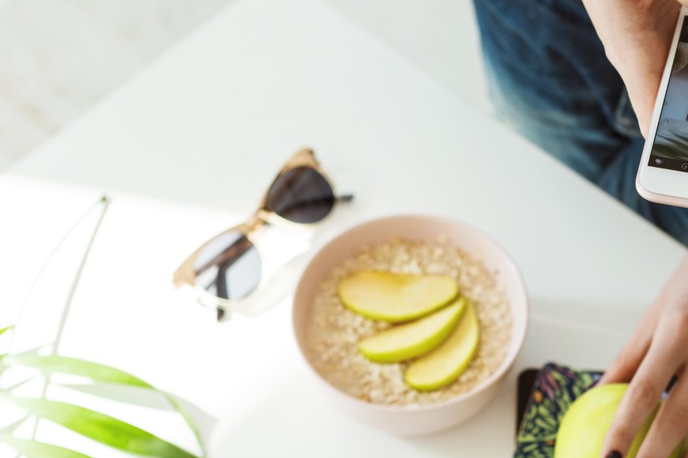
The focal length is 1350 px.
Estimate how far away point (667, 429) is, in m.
0.803
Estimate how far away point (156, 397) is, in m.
0.893
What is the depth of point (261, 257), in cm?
95.0
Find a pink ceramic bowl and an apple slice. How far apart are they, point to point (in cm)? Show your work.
Pink ceramic bowl: pixel (422, 234), depth ~ 91.6 cm
Apple slice: pixel (395, 294), depth ~ 89.0 cm
Gap in the image plane ~ 4.3 cm
Depth gap = 91.6 - 89.0 = 2.6 cm
Straight-line distance = sqrt(gap in the image plane**2 + depth gap**2) = sqrt(4.3**2 + 2.6**2) = 5.0 cm
